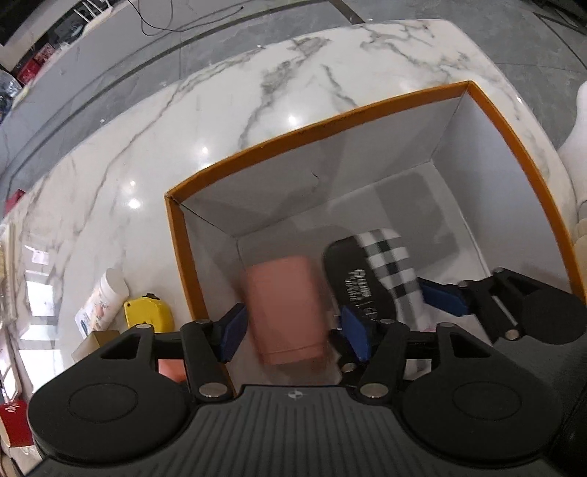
Query: Depth to the surface at (430, 141), please. Roughly is fine.
Result: roughly 20 cm
Query: In this image, which is closer: the surface at (372, 263) or the surface at (200, 388)?
Result: the surface at (200, 388)
Query: distance from camera to the surface at (448, 99)? Roughly is fine.
Result: roughly 15 cm
Query: How far away from the viewer does the surface at (499, 146) sit? Roughly is fine.
Result: roughly 14 cm
Query: What is the direct line distance between the surface at (445, 286) and the surface at (499, 146)? Roughly is fine.
Result: roughly 10 cm
Query: Depth reading at the surface at (480, 175)? Roughly is fine.
Result: roughly 17 cm
Query: Compute the depth of the surface at (445, 286) in camera coordinates. Roughly is fine.
Result: roughly 15 cm
